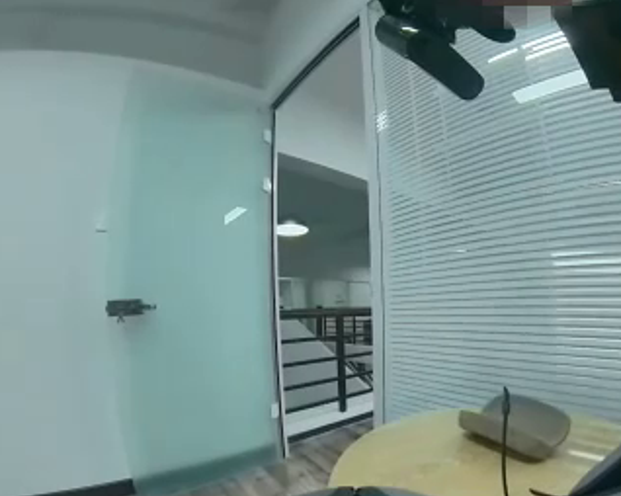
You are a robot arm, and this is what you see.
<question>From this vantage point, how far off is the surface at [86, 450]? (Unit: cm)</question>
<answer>I'd say 105.7 centimetres.</answer>
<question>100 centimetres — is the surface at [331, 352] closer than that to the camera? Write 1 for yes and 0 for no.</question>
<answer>0</answer>
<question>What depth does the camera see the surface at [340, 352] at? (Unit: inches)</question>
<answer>89.9 inches, roughly.</answer>
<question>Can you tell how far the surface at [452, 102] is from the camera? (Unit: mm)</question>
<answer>I'd say 873 millimetres.</answer>
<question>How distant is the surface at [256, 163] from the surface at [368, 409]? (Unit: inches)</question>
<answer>roughly 82.0 inches</answer>
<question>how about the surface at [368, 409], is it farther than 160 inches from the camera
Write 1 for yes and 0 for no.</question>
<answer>0</answer>
